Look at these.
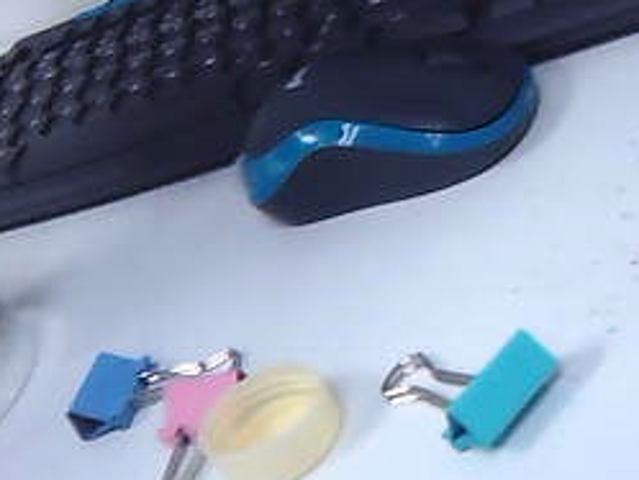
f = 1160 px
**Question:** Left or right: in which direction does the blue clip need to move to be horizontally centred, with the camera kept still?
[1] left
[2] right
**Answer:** 2

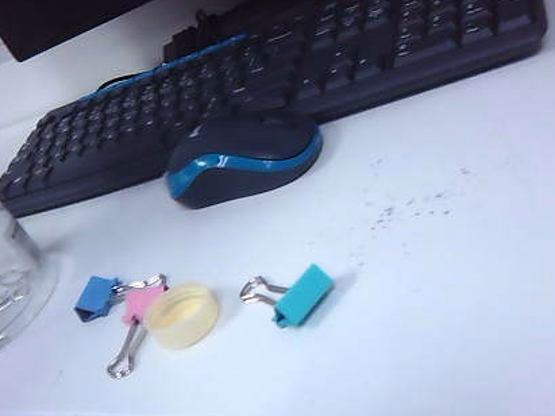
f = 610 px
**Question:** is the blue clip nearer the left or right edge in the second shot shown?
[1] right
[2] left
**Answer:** 2

